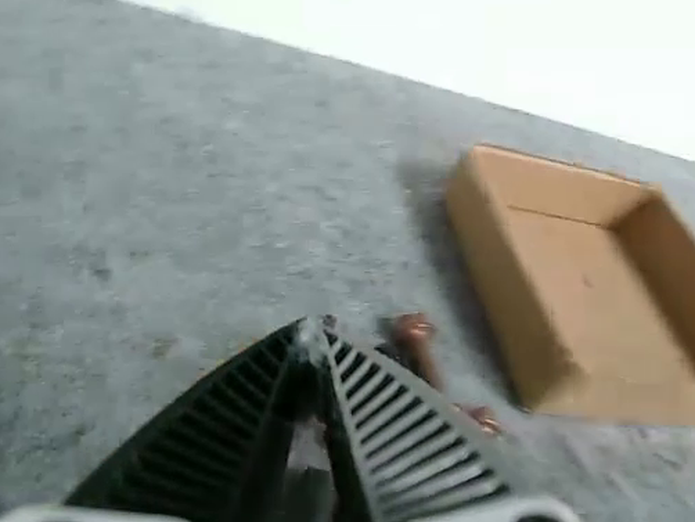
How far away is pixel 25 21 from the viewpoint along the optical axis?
1.134 ft

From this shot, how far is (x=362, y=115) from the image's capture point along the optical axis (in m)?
0.41

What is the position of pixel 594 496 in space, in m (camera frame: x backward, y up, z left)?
(-0.268, -0.099, -0.103)

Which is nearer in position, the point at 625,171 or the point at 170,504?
the point at 170,504

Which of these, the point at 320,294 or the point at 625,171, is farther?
the point at 625,171

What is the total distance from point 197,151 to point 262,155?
3.7cm

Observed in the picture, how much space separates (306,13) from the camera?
0.43 m

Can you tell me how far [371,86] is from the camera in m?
0.45

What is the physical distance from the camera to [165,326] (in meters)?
0.24

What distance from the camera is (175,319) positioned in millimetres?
249

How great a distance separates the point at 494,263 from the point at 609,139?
28.9 centimetres

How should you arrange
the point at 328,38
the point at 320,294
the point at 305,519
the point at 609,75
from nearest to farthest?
the point at 305,519 → the point at 320,294 → the point at 328,38 → the point at 609,75

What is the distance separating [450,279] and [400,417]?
237 millimetres

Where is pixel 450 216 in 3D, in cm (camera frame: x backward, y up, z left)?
(-36.3, 2.6, -6.0)

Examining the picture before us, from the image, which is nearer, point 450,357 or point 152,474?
point 152,474

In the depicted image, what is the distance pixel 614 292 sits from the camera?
1.234 feet

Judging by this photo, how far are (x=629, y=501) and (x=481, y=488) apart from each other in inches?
8.90

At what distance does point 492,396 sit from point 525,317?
3.9 cm

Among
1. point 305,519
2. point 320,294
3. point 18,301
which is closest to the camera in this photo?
point 305,519

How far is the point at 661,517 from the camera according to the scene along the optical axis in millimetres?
274

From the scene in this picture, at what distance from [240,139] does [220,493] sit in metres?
0.28

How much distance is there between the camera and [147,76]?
13.90 inches

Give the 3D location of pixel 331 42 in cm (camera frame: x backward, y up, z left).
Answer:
(-44.7, 15.7, 1.1)
